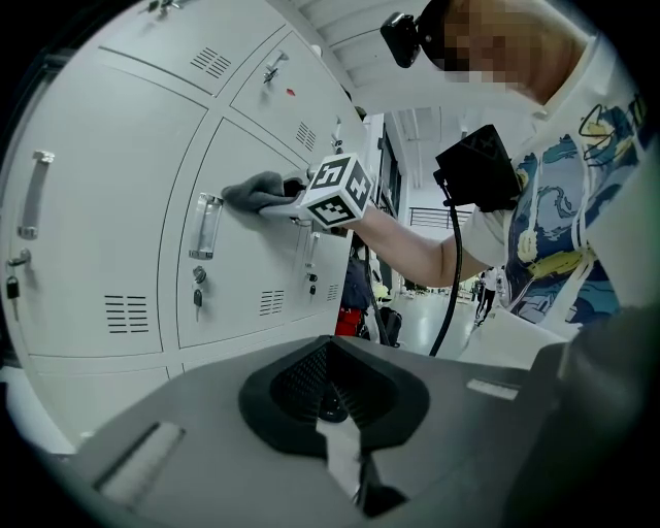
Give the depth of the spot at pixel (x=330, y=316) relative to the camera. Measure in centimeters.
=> approx. 61.2 centimeters
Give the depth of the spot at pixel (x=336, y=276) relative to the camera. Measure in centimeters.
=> approx. 60.8 centimeters
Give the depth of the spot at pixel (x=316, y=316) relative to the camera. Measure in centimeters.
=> approx. 52.6 centimeters
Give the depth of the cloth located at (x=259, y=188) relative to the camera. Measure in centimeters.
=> approx. 24.5 centimeters
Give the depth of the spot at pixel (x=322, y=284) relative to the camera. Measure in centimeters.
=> approx. 52.9 centimeters
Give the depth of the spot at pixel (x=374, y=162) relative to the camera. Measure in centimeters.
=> approx. 205.0 centimeters
